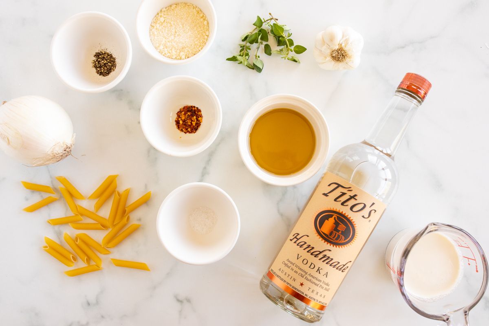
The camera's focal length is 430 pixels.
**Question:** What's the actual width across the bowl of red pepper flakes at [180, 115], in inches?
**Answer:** roughly 3.6 in

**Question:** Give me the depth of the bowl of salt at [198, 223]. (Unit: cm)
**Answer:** roughly 49.5 cm

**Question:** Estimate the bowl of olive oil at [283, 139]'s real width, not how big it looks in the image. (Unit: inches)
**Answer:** roughly 4.0 in

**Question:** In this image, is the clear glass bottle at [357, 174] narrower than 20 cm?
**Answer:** yes

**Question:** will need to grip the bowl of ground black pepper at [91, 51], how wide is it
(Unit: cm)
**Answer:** roughly 9.1 cm

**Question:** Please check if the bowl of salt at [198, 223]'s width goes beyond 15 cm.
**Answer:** no

